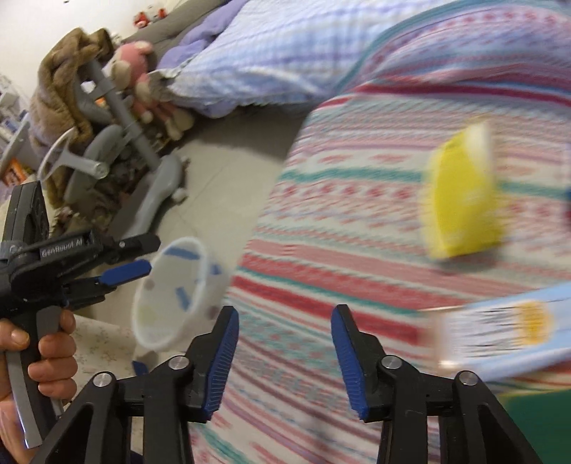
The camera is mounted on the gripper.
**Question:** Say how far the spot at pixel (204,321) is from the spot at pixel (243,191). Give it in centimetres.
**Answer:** ~72.6 centimetres

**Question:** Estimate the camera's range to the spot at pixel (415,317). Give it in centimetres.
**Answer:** ~18.7 centimetres

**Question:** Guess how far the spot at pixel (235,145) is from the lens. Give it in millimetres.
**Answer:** ~1207 millimetres

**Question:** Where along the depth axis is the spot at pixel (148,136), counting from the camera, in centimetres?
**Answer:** ~144.4 centimetres

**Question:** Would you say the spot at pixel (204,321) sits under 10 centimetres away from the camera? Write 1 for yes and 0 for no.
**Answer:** 0

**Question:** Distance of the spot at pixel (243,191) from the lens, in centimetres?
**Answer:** ~99.2 centimetres

